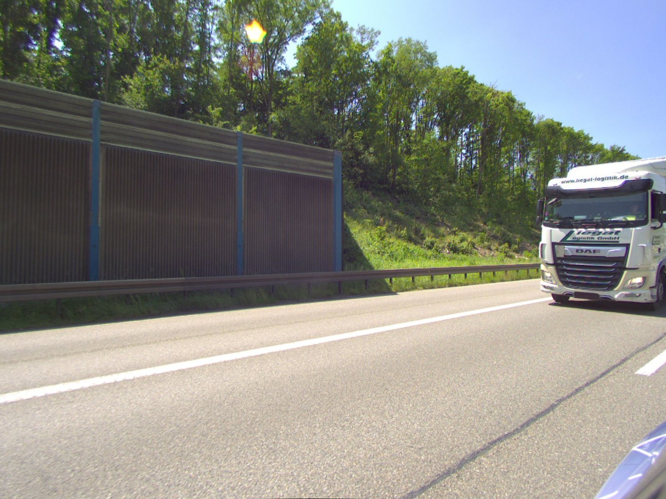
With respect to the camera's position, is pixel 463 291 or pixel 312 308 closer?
pixel 312 308

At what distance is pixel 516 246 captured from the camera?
46675mm

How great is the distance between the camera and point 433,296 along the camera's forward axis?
12904 millimetres

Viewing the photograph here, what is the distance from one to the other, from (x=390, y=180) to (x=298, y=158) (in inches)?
1916

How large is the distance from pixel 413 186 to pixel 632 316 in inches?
2211

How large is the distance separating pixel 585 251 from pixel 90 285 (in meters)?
11.8

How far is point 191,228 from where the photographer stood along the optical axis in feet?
37.1

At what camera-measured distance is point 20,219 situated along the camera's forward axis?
866cm

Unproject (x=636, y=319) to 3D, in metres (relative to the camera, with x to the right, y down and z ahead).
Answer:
(6.41, 1.44, 9.08)

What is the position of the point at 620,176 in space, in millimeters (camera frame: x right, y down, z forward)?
(7099, -1744, 10561)

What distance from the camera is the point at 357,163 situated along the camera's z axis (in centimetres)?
5432

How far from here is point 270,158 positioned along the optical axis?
1317 cm

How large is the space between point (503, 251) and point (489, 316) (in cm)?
3662

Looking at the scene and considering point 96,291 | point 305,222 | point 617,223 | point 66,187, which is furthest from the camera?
point 305,222

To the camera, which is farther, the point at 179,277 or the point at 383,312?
the point at 179,277

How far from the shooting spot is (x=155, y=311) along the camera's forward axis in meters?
9.04

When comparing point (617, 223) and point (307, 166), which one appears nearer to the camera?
point (617, 223)

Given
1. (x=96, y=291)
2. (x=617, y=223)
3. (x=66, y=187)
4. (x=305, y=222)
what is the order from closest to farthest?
(x=96, y=291) → (x=66, y=187) → (x=617, y=223) → (x=305, y=222)

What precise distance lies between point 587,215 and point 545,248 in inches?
51.2

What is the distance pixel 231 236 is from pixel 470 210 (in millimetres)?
55620

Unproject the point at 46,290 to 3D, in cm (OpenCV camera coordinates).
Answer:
(-564, 79, 789)

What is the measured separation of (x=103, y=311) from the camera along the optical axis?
27.8 ft

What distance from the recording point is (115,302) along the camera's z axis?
9010 mm
